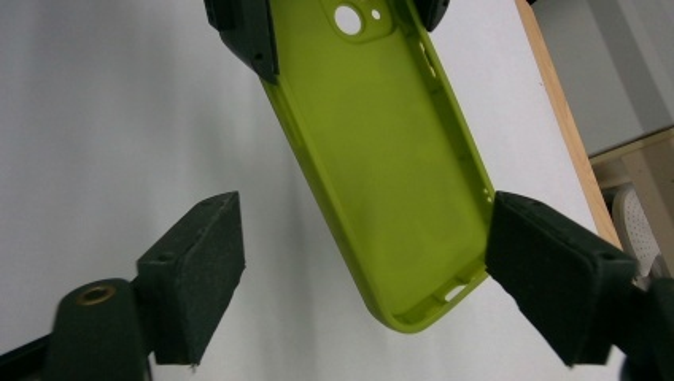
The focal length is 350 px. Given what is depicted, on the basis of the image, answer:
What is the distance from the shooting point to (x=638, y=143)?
116.9cm

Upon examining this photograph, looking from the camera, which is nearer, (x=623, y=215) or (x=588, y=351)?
(x=588, y=351)

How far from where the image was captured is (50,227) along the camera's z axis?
146mm

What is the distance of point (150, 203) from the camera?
6.62 inches

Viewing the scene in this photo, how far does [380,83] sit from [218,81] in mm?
112

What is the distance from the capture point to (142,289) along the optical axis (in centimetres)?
6.2

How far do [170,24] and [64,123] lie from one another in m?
0.086

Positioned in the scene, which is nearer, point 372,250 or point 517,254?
point 517,254

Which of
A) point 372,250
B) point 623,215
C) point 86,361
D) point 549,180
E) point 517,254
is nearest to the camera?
point 86,361

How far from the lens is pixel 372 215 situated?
0.137m

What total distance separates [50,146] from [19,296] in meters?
0.065

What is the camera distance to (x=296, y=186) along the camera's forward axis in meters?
0.210

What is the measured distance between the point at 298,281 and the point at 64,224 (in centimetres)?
11.2

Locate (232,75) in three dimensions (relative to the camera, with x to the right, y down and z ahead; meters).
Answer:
(-0.065, -0.072, 0.215)

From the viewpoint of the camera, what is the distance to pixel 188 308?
0.209 ft

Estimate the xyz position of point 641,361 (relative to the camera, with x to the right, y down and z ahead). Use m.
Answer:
(0.055, 0.031, 0.062)

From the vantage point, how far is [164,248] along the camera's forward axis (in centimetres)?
6.6

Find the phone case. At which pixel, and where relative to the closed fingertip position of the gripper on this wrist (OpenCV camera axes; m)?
(382, 183), offset (0.010, -0.009, 0.027)
